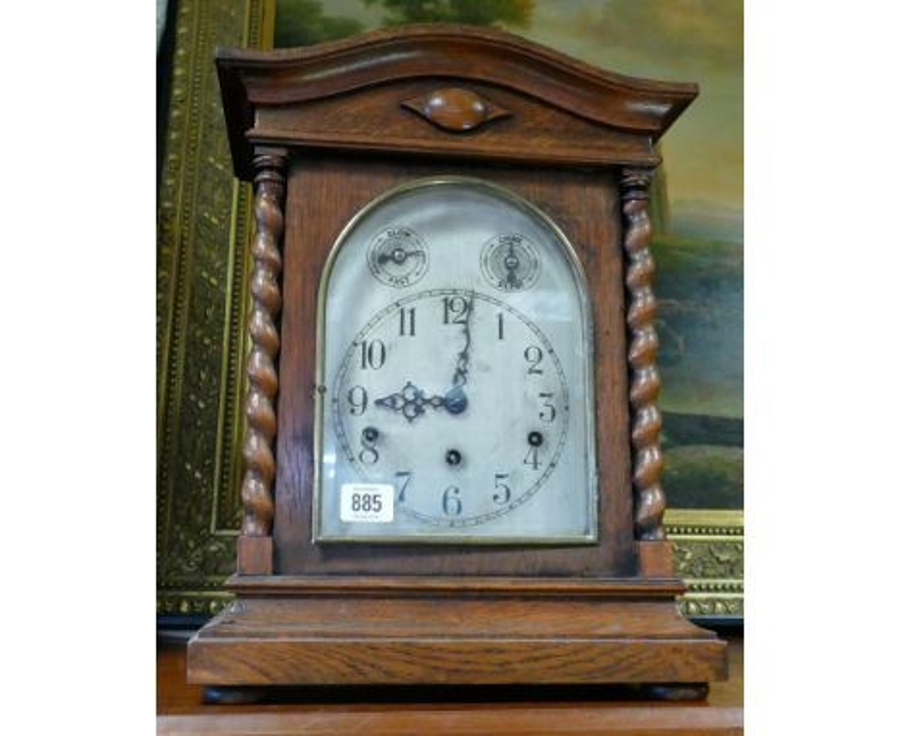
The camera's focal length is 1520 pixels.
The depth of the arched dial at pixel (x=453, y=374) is 39.3 inches.
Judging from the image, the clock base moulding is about 12.8 inches long.
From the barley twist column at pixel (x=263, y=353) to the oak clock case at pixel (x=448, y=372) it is 4.8 inches.
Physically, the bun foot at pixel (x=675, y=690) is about 1.6 inches in length.
